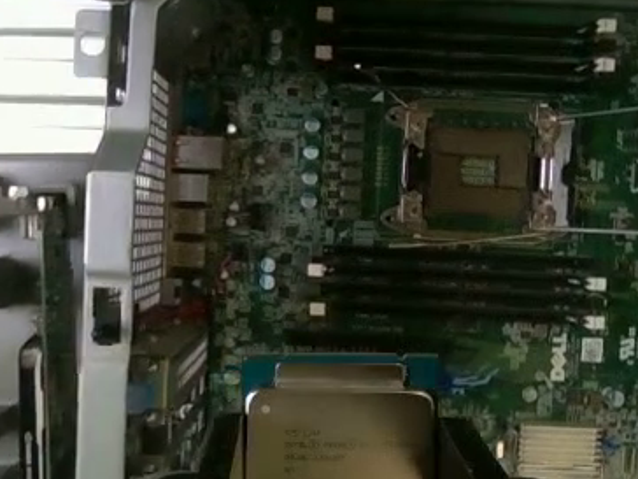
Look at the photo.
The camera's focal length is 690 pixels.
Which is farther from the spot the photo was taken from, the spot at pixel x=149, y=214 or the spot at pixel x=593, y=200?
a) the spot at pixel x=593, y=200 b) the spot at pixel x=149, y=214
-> a) the spot at pixel x=593, y=200
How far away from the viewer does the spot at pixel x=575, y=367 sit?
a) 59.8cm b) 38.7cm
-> b) 38.7cm
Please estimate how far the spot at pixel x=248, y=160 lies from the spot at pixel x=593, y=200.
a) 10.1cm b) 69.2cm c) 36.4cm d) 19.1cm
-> d) 19.1cm
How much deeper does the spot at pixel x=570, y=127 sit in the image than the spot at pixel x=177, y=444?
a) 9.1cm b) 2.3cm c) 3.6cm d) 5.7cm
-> d) 5.7cm
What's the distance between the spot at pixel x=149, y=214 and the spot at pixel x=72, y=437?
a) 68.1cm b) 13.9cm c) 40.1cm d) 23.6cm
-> b) 13.9cm
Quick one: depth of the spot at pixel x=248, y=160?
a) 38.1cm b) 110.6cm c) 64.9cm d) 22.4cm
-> a) 38.1cm
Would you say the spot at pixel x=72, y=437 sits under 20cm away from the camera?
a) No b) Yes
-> a) No
